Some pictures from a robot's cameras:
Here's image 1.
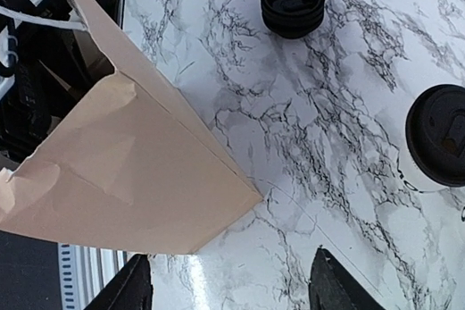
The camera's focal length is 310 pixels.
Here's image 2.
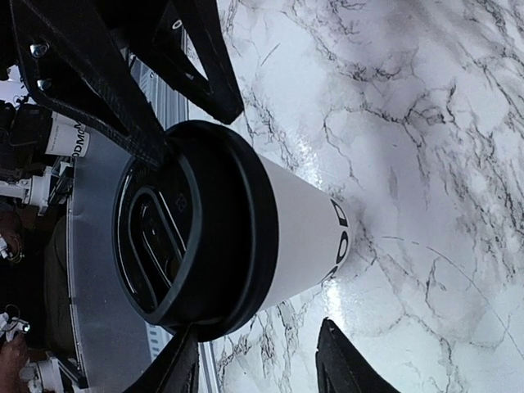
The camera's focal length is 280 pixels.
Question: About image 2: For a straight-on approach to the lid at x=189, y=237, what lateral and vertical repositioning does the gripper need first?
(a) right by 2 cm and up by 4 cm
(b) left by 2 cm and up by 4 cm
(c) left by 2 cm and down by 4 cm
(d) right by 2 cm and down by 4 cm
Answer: b

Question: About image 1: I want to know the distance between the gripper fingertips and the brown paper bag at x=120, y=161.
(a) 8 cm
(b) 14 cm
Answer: a

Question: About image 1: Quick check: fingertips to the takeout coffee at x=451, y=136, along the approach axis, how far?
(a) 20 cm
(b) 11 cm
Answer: b

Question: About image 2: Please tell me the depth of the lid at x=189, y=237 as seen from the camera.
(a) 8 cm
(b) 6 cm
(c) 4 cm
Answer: a

